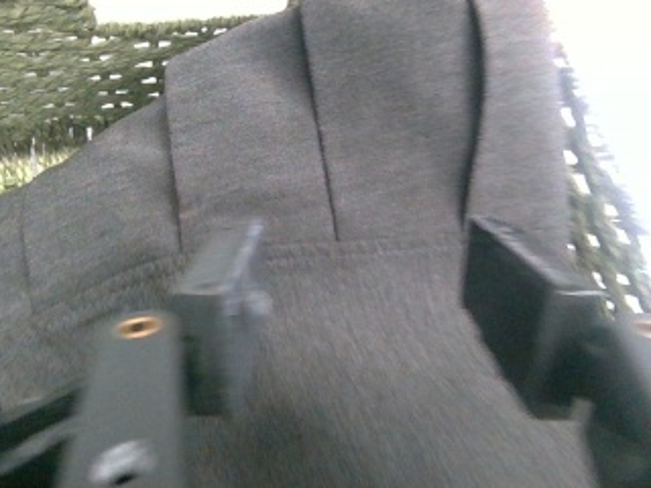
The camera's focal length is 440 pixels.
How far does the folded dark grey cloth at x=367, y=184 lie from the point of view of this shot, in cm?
I'd estimate 15.8 cm.

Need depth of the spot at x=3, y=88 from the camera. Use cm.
I'd estimate 19.3 cm.

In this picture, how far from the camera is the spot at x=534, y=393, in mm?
About 78 mm.

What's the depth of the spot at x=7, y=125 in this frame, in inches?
Approximately 8.4 in.

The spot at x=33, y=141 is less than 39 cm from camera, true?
yes

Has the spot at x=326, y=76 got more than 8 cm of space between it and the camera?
yes

